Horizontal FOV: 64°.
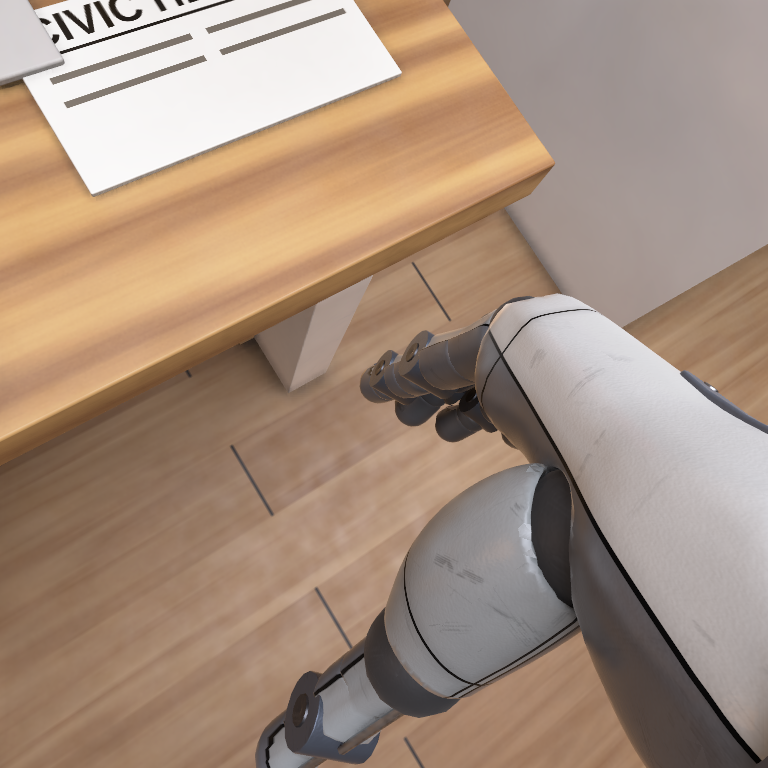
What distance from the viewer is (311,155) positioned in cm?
37.5

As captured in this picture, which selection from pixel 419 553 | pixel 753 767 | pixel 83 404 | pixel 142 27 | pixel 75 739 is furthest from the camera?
pixel 75 739

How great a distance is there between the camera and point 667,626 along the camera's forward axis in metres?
0.071

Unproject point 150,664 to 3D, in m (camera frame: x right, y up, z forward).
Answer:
(-0.360, -0.433, 0.946)

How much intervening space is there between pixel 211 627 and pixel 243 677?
0.093 metres

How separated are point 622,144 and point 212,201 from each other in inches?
32.60

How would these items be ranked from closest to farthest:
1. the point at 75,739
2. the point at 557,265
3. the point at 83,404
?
the point at 83,404, the point at 75,739, the point at 557,265

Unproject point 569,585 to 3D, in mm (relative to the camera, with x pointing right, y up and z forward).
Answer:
(28, -31, 93)

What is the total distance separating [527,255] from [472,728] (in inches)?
35.36

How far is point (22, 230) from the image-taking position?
325 mm

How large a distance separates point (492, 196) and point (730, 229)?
0.659 meters

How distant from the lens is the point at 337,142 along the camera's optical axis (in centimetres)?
38.2

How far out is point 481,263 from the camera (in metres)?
1.256

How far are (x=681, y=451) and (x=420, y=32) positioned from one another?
1.371ft

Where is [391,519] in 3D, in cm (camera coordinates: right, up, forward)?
(1.3, -24.0, 108.4)

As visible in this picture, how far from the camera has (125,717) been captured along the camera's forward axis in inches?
36.26

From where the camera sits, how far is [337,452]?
109.2 centimetres

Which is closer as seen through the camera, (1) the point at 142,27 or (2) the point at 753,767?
(2) the point at 753,767

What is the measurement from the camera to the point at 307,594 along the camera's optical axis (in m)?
1.022

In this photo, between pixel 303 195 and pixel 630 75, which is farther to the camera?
pixel 630 75

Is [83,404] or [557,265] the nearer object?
[83,404]

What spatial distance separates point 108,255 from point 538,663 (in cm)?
102.3

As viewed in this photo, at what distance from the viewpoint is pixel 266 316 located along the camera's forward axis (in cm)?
35.8
